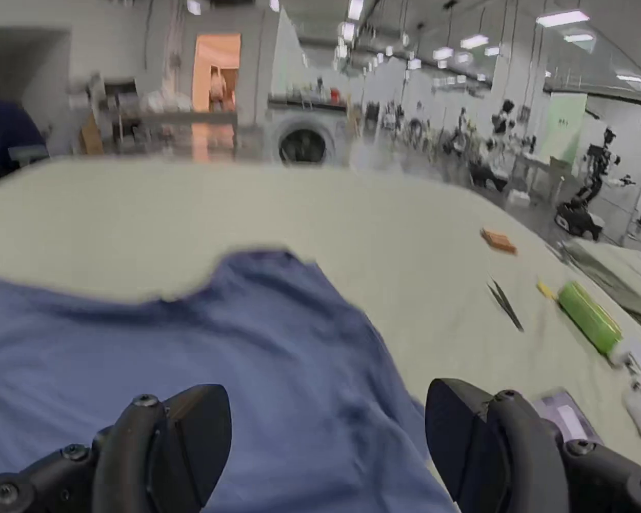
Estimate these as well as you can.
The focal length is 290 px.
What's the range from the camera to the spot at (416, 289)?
I'd say 16.5 in.
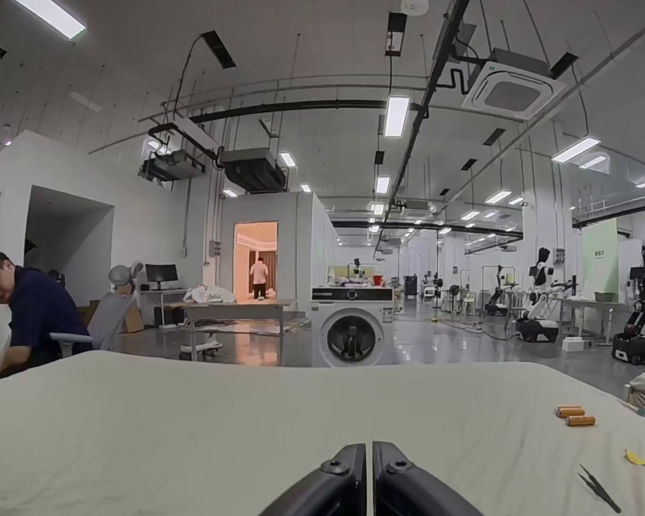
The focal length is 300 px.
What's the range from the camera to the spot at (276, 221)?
I'd say 291.2 in.
